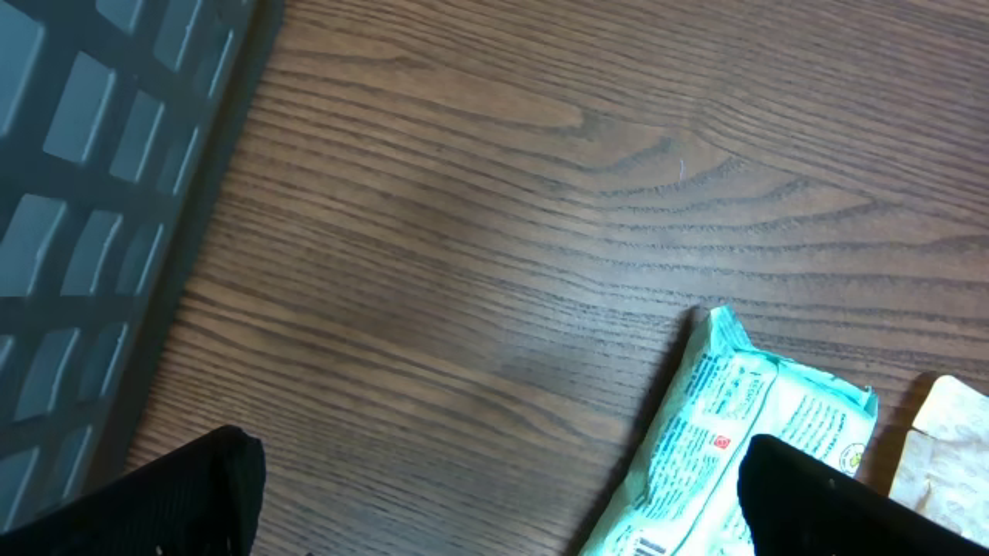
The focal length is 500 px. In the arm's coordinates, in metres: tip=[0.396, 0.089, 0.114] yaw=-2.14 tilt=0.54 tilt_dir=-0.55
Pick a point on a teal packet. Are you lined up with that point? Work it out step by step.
Teal packet: at (744, 394)
Going straight down, the gripper lands at: (497, 382)
Gap right in the picture ≈ 0.090 m
Gap up in the picture ≈ 0.000 m
Picture right, in the arm's axes = (cos(yaw), sin(yaw)) = (cos(-2.14), sin(-2.14)) = (-0.539, -0.842)
Picture up, in the arm's axes = (-sin(yaw), cos(yaw)) = (0.842, -0.539)
Move = gap right * picture right + gap up * picture up = 0.090 * (-0.539, -0.842) + 0.000 * (0.842, -0.539) = (-0.049, -0.076) m
Target = tip + move = (0.396, 0.089) + (-0.049, -0.076) = (0.347, 0.013) m
Distance to move = sqrt((-0.049)^2 + (-0.076)^2) = 0.090 m
Lined up (within 0.02 m)? 0.090 >= 0.02, so no
